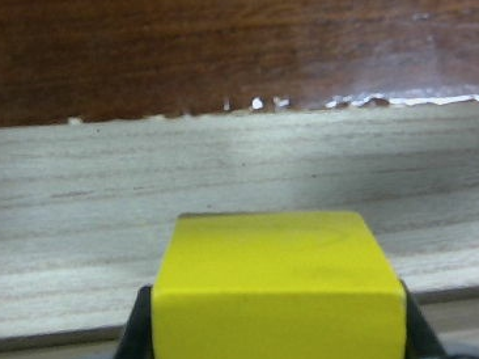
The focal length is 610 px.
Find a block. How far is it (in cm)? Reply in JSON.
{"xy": [279, 309], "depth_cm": 11.9}
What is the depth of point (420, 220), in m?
0.240
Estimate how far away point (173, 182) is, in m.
0.225
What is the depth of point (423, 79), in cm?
14.4
